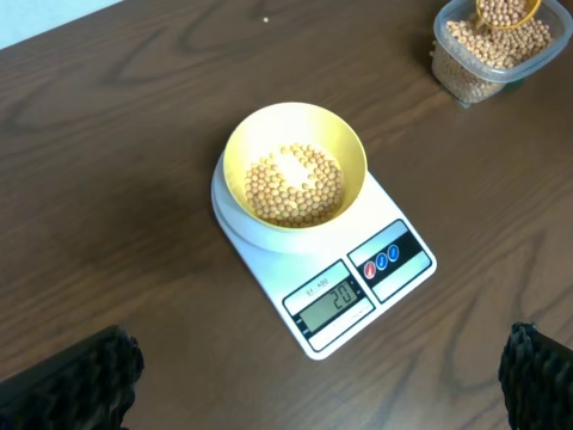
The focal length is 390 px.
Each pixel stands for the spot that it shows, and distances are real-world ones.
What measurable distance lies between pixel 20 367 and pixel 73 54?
33.6 cm

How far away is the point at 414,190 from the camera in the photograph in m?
0.41

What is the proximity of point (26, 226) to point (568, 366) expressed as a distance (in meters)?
0.43

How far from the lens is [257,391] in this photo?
33.3 centimetres

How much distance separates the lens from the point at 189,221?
0.39m

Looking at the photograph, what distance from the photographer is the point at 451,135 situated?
1.436ft

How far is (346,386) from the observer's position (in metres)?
0.34

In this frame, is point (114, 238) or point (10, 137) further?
point (10, 137)

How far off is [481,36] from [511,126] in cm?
11.1

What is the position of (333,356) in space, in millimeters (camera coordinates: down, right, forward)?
(126, 43, 344)

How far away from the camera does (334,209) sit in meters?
0.35

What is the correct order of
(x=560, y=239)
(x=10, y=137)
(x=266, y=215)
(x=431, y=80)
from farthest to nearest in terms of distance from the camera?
(x=431, y=80)
(x=10, y=137)
(x=560, y=239)
(x=266, y=215)

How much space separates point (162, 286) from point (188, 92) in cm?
22.0

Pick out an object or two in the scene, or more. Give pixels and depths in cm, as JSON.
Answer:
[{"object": "yellow bowl", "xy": [350, 142], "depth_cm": 34.3}]

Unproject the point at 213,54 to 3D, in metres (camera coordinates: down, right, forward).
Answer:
(-0.192, -0.087, 0.473)

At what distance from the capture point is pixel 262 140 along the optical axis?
1.182ft

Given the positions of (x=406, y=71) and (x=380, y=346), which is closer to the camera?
(x=380, y=346)

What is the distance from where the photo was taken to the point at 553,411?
7.6 centimetres
